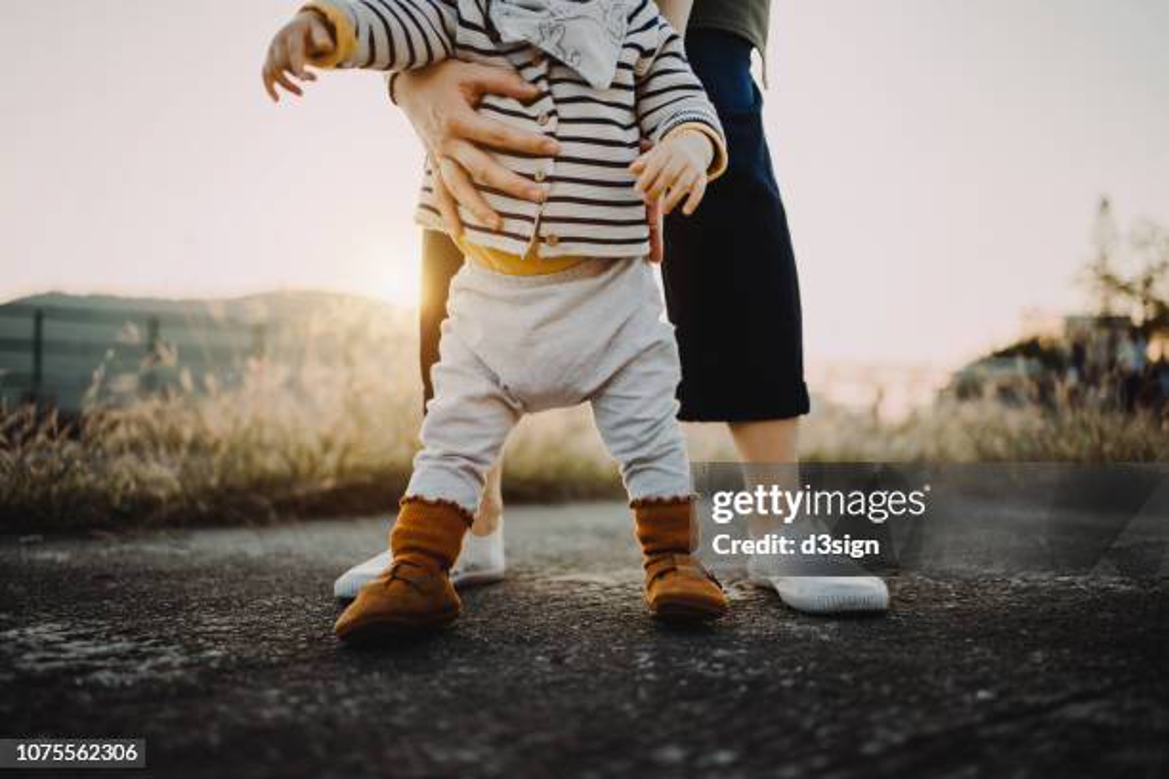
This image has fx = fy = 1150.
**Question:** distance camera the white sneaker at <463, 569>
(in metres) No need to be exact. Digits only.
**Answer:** 1.30

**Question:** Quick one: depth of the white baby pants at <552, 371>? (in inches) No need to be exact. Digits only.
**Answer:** 44

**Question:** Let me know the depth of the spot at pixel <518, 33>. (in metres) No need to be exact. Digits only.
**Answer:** 1.13

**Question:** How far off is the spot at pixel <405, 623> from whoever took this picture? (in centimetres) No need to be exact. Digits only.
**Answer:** 98

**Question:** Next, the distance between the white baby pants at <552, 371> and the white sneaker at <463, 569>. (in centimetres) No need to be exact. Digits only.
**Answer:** 30

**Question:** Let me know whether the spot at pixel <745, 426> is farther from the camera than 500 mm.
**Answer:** yes

